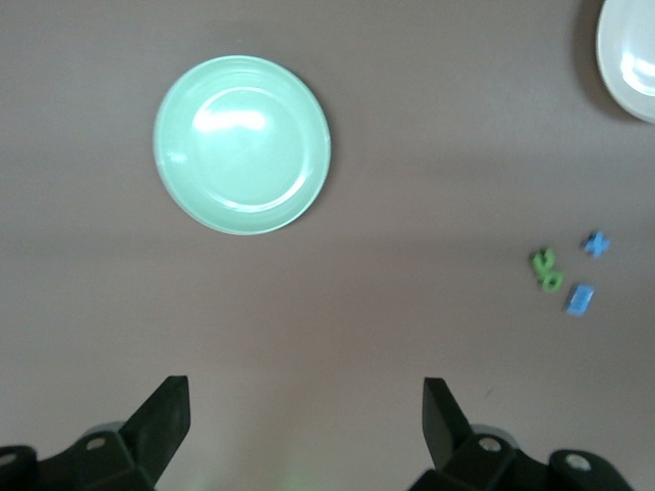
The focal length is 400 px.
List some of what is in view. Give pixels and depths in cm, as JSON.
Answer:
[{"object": "green plate", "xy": [242, 144], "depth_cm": 47.1}, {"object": "cream plate", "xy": [634, 51], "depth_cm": 43.5}]

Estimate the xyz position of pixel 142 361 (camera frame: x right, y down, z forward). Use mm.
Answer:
(-269, 160, 564)

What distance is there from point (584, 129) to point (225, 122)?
1.398 ft

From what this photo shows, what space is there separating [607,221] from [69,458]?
58.7 cm

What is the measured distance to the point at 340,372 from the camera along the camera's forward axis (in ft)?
1.858

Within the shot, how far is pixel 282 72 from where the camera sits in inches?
16.80

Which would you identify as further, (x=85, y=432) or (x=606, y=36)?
(x=85, y=432)

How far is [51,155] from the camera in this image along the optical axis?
0.481 metres

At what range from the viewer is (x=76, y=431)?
60.0 centimetres

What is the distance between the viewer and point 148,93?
0.459 metres

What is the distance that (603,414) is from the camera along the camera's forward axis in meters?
0.584

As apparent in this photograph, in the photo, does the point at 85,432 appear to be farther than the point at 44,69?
Yes

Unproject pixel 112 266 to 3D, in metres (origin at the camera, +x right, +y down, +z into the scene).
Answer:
(-0.290, 0.022, 0.522)

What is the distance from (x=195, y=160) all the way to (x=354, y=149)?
0.626ft

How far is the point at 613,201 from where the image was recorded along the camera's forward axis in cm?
49.4

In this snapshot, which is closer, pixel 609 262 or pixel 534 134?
pixel 534 134

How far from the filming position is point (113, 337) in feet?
1.812

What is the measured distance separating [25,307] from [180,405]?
53.9 cm
